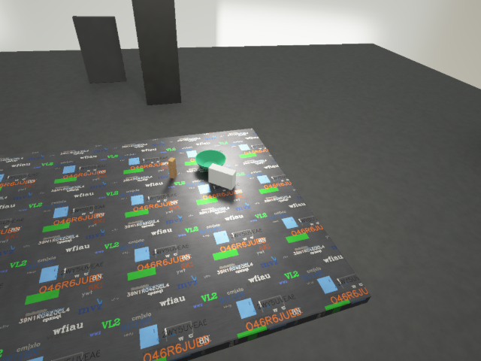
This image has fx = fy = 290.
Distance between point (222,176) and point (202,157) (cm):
14.3
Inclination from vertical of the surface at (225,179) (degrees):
0
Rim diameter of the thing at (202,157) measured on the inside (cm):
9.2
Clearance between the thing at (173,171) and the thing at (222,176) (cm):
10.2
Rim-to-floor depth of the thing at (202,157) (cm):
2.8
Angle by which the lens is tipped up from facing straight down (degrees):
51
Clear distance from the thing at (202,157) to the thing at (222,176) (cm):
0.9
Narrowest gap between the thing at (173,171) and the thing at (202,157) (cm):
6.3
